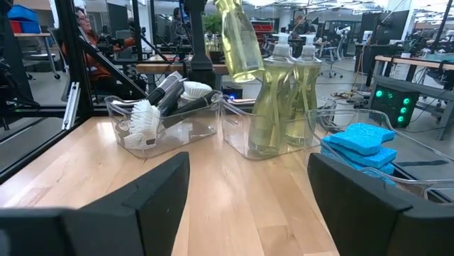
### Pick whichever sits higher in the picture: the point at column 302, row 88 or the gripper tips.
The point at column 302, row 88

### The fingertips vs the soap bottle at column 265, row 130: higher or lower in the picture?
Lower

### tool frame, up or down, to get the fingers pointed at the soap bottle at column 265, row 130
Down

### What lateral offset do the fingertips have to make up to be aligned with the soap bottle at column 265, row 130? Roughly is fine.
Right by 7 centimetres

